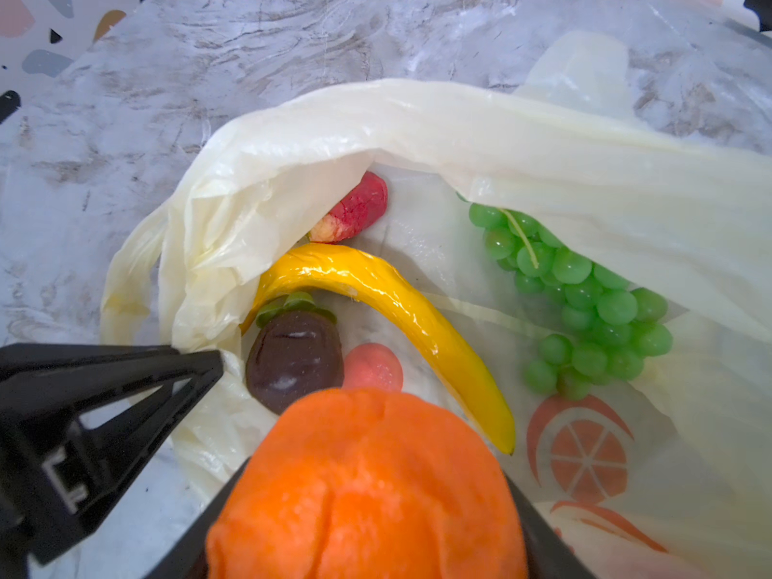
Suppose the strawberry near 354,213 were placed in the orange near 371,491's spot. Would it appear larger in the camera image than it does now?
Yes
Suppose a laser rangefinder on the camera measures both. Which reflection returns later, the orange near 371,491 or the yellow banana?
The yellow banana
